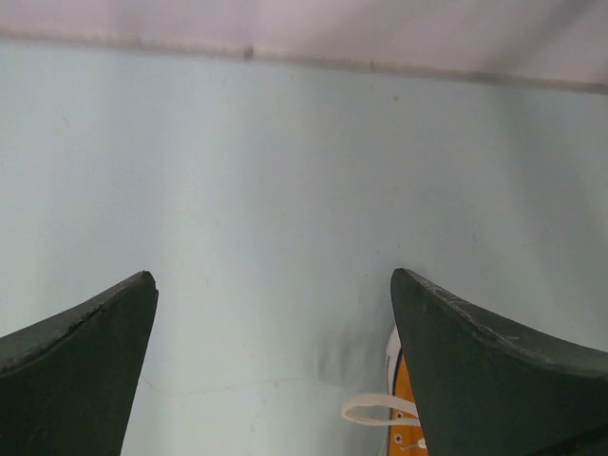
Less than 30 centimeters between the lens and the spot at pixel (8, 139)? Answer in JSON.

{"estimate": false}

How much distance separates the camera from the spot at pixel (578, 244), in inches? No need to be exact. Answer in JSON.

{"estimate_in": 22}

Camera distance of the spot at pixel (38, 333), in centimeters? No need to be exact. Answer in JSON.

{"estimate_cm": 8}

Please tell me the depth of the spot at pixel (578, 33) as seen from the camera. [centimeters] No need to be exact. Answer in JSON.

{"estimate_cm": 56}

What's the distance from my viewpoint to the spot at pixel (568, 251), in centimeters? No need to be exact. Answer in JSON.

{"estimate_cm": 55}

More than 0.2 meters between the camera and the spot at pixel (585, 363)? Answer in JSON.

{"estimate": false}

